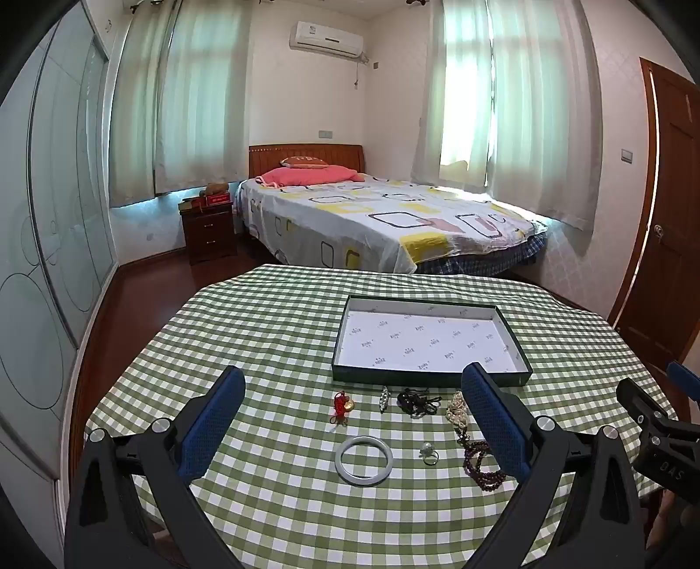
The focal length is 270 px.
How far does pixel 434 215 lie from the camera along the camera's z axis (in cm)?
119.7

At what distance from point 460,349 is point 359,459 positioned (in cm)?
28.0

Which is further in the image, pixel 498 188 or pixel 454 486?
pixel 498 188

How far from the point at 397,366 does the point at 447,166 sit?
206.0cm

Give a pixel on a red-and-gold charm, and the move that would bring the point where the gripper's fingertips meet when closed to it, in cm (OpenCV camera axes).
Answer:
(344,405), offset (-1.3, 12.0, 21.7)

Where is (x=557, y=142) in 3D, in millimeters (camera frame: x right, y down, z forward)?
(1359, -1005, 1178)

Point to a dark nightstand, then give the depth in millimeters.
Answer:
[209,232], 1974 millimeters

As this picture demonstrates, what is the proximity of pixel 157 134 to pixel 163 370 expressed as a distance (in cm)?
227.8

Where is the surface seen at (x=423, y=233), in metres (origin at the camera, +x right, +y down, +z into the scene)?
(0.242, -0.207, 0.891)

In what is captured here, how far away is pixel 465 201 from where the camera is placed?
5.687 feet

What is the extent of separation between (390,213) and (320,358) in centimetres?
83.6

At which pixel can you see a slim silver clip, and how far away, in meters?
[384, 397], 0.364 meters

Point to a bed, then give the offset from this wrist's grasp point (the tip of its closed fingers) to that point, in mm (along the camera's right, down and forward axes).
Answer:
(385, 219), offset (126, -323, 890)

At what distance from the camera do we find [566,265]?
1.460m

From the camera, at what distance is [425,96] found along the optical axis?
185.2cm

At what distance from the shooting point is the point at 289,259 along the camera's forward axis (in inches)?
59.01

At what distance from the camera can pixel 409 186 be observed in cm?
215.1

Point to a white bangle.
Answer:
(364,454)

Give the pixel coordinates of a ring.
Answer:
[429, 453]

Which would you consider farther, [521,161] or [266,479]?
[521,161]

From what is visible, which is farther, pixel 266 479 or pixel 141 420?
pixel 141 420

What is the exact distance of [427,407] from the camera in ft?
1.144

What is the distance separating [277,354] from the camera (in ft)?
1.449
